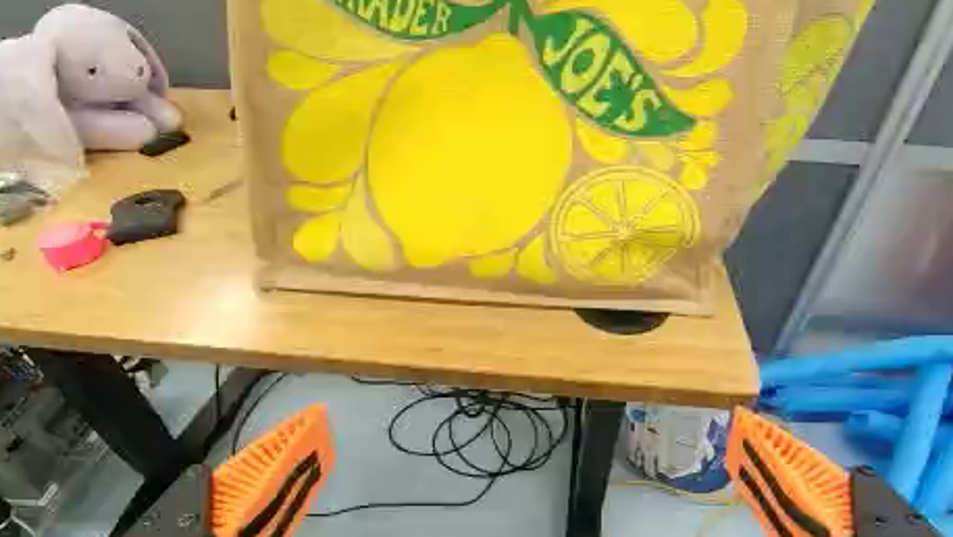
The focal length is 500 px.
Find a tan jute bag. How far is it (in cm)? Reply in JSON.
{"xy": [502, 111], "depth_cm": 41.0}
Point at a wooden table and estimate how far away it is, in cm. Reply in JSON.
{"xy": [469, 344], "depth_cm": 43.1}
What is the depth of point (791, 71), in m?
0.354
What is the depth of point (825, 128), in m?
0.873
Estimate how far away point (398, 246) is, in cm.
45.1
